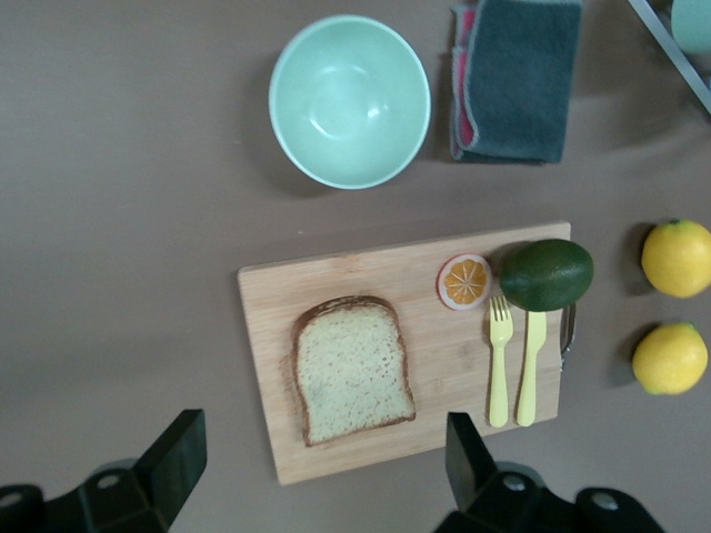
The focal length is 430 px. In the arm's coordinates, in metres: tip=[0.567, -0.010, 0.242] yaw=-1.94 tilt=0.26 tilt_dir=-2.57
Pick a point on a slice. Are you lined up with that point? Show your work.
Slice: pixel (352, 369)
Spot straight below the gripper: (288, 268)
Offset right in the image ~ 0.054 m
Offset up in the image ~ -0.101 m
Image right, in the arm's axes = (cos(yaw), sin(yaw)) = (cos(-1.94), sin(-1.94)) = (-0.361, -0.933)
Image up, in the arm's axes = (-sin(yaw), cos(yaw)) = (0.933, -0.361)
Move = offset right * image right + offset up * image up = 0.054 * (-0.361, -0.933) + (-0.101) * (0.933, -0.361) = (-0.114, -0.014) m
Target = tip + move = (0.567, -0.010) + (-0.114, -0.014) = (0.453, -0.024) m
Length of the move = sqrt((-0.114)**2 + (-0.014)**2) = 0.115 m
Lined up (within 0.02 m)? 0.115 >= 0.02, so no
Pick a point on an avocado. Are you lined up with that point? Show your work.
Avocado: pixel (544, 275)
Spot straight below the gripper: (288, 268)
Offset right in the image ~ 0.218 m
Offset up in the image ~ -0.007 m
Image right, in the arm's axes = (cos(yaw), sin(yaw)) = (cos(-1.94), sin(-1.94)) = (-0.361, -0.933)
Image up, in the arm's axes = (-sin(yaw), cos(yaw)) = (0.933, -0.361)
Move = offset right * image right + offset up * image up = 0.218 * (-0.361, -0.933) + (-0.007) * (0.933, -0.361) = (-0.085, -0.201) m
Target = tip + move = (0.567, -0.010) + (-0.085, -0.201) = (0.482, -0.211) m
Length of the move = sqrt((-0.085)**2 + (-0.201)**2) = 0.218 m
Lined up (within 0.02 m)? 0.218 >= 0.02, so no
